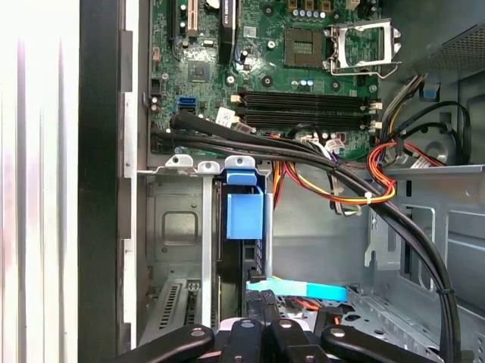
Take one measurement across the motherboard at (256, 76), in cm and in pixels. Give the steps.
True size ≈ 24.4 cm
Edges: (150, 74), (377, 79)
Apparent size = √((377 - 150)² + (79 - 74)²) = 227 px
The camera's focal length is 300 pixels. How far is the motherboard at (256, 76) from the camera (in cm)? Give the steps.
Depth = focal length × true size / apparent size = 300 × 24.4 / 227 = 32.2 cm
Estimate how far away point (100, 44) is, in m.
0.147
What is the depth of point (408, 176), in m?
0.281
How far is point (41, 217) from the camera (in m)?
0.308
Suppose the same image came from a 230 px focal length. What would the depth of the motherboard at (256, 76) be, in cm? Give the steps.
Depth = focal length × true size / apparent size = 230 × 24.4 / 227 = 24.7 cm
